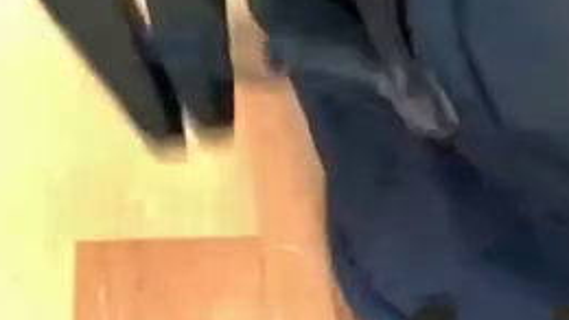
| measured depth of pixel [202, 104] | 115 mm |
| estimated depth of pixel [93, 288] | 180 mm |
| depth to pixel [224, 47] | 114 mm |
